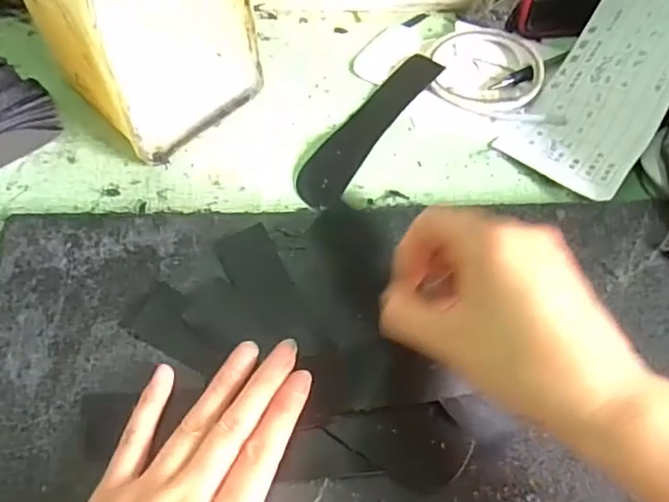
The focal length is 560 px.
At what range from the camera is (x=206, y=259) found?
0.342m

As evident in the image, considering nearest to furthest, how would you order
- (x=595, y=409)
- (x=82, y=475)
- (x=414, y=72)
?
(x=595, y=409), (x=82, y=475), (x=414, y=72)

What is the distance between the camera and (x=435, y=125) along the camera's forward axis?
427 mm

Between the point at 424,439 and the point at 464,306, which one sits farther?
the point at 424,439

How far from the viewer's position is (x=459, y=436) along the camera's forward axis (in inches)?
11.72

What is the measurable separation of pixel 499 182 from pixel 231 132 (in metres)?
0.202

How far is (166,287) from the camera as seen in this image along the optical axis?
33.1 centimetres

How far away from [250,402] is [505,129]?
0.932ft

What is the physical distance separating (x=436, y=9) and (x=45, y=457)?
1.455ft

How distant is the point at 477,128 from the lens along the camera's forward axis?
0.429m

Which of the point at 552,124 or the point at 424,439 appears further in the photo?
the point at 552,124

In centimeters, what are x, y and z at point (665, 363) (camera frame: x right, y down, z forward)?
(19.2, 6.5, 32.4)

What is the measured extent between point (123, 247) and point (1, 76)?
6.47 inches

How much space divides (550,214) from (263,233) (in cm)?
18.7

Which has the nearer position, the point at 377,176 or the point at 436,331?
the point at 436,331

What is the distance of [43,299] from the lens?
0.324 metres

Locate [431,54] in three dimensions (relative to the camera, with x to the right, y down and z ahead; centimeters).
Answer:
(7.9, -16.1, 45.7)

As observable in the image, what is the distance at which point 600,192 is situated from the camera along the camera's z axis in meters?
0.386

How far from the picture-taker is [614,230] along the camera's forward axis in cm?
36.4

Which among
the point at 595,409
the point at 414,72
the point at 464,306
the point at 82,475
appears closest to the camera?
the point at 595,409

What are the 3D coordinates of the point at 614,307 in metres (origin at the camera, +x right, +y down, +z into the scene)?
(0.171, 0.034, 0.340)

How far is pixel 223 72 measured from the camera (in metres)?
0.401

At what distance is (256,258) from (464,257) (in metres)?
0.139
